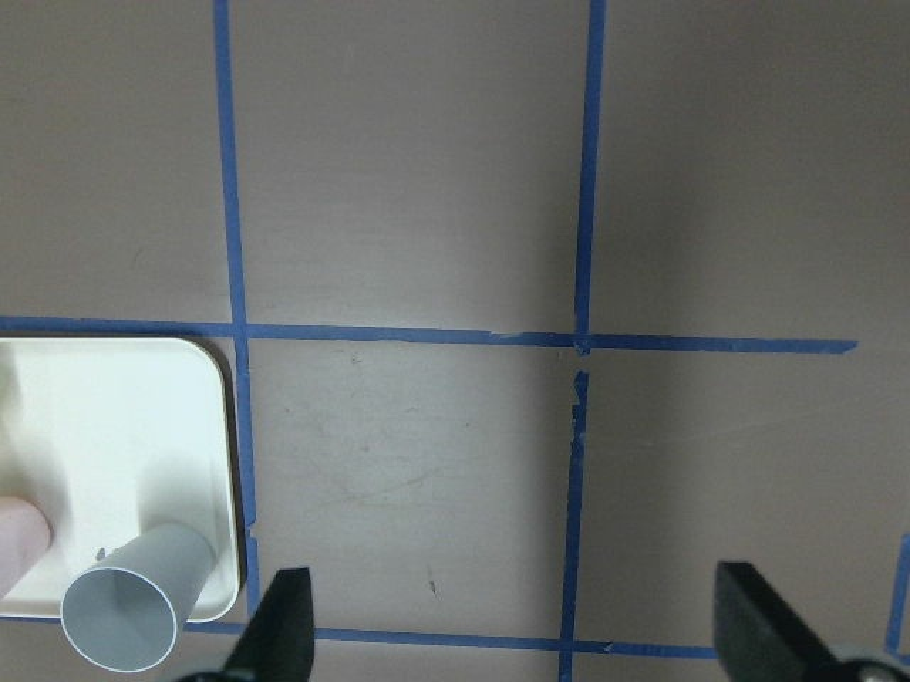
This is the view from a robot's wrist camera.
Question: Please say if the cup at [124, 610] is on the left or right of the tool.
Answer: Left.

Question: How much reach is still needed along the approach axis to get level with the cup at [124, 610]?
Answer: Around 0.288 meters.

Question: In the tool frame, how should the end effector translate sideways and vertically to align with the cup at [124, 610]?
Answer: Left by 0.252 meters, then down by 0.166 meters.

